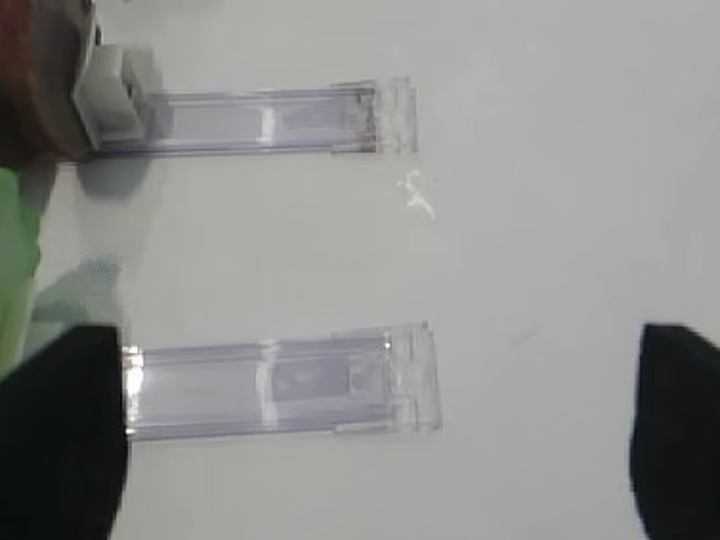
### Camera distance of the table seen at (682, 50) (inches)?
16.2 inches.

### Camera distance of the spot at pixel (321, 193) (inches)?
14.3 inches.

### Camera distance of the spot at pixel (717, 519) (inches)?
3.9 inches.

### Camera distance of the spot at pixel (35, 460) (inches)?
3.8 inches.

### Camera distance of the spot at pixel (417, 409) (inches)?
12.4 inches.

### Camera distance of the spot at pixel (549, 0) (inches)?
16.8 inches.

